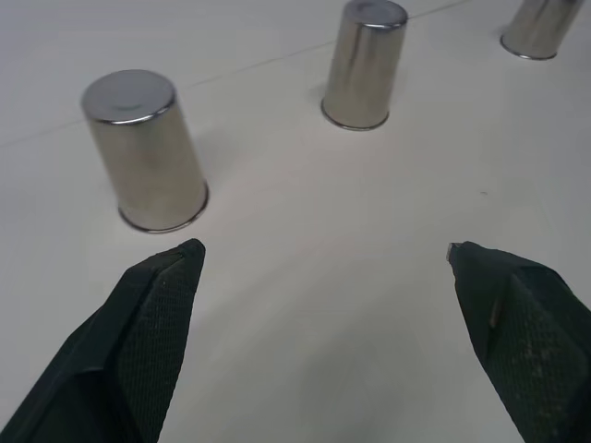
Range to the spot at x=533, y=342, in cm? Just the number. 6.6
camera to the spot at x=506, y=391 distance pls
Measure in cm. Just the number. 7.4
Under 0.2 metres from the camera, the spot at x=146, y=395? Yes.
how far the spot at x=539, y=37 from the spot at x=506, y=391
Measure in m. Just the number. 0.440
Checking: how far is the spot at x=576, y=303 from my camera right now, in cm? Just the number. 6.4
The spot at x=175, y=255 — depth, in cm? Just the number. 8.8
